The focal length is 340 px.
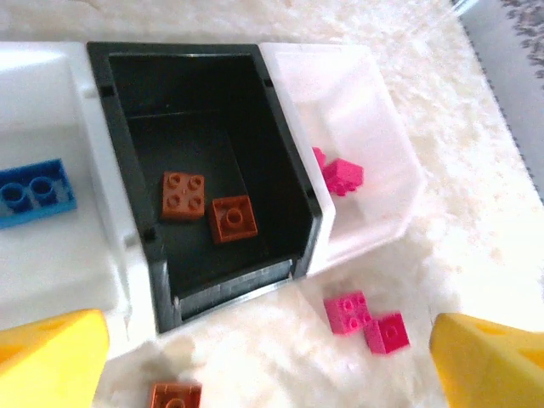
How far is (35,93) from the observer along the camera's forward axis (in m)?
0.20

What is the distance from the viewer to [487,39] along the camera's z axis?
616 mm

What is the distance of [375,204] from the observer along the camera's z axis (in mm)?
336

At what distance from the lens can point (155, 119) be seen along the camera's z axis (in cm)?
28.3

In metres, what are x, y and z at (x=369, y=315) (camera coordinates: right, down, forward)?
(0.091, 0.096, 0.293)

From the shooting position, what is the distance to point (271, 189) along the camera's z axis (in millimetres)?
264

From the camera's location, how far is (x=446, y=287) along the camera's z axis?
1.240ft

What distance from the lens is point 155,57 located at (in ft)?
0.71

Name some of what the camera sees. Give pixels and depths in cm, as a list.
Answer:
- black bin (280, 144): 24.2 cm

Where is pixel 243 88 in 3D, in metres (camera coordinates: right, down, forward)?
(-0.018, -0.093, 0.263)

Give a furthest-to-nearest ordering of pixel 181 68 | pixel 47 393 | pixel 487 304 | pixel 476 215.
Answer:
pixel 476 215
pixel 487 304
pixel 181 68
pixel 47 393

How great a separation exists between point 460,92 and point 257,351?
49.0 cm

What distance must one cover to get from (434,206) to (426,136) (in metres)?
0.10

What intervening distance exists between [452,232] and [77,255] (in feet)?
1.32

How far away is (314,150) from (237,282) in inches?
5.76

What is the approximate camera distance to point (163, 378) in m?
0.23

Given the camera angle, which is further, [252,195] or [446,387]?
[252,195]

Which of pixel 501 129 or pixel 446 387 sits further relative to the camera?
pixel 501 129
